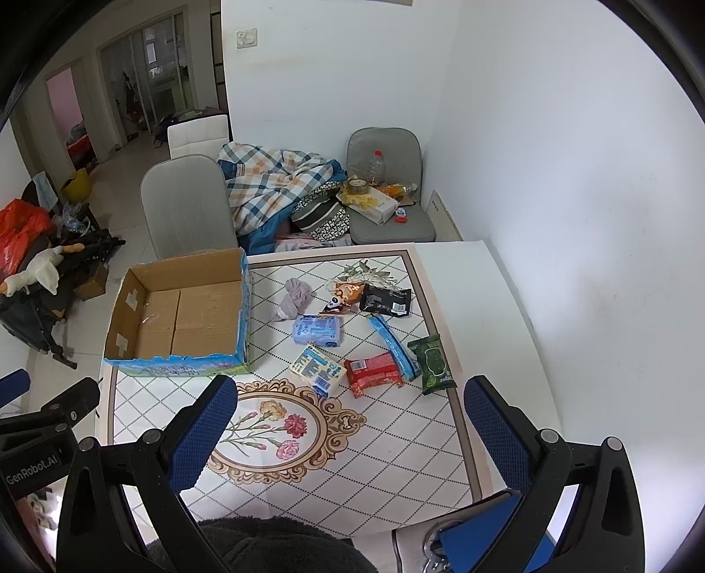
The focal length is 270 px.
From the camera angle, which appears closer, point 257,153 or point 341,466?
point 341,466

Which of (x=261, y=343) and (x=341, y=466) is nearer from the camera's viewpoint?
(x=341, y=466)

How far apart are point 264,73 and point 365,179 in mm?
723

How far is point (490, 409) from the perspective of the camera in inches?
3.45

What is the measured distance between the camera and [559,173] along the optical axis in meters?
0.477

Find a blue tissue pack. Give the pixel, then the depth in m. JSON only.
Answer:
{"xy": [317, 331], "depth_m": 0.544}

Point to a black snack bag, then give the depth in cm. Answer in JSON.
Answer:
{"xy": [386, 302], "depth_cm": 61.5}

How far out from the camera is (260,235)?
1091 millimetres

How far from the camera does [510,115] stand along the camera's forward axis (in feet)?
1.947

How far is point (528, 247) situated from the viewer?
2.131 ft

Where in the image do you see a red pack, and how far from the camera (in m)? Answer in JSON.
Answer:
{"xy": [375, 375], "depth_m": 0.514}

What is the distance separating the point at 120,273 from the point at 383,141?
6.339 feet

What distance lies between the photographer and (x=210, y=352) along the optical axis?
1.727ft

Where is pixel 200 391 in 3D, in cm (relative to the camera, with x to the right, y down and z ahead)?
(-31.3, 19.3, 48.8)

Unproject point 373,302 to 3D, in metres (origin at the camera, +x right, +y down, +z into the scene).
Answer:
(0.053, 0.007, 0.610)

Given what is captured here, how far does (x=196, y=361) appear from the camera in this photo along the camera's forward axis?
1.379 feet

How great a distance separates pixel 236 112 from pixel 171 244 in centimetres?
66.9

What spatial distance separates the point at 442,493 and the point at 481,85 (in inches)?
48.29

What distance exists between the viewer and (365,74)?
88.6 centimetres

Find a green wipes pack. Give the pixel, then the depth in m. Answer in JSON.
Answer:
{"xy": [434, 364], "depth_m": 0.517}

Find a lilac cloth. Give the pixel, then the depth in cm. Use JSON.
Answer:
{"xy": [295, 295], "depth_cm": 59.2}

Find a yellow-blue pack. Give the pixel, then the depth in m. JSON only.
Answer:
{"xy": [320, 370], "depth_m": 0.493}

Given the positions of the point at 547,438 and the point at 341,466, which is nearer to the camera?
the point at 547,438
